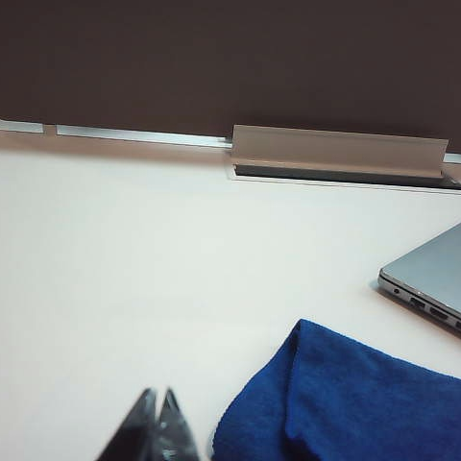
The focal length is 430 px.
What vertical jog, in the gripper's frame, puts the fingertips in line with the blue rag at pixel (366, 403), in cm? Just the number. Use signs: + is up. -15.8
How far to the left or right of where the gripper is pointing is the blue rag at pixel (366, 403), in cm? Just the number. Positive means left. -11.6
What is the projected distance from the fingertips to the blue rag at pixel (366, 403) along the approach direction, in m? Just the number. 0.132
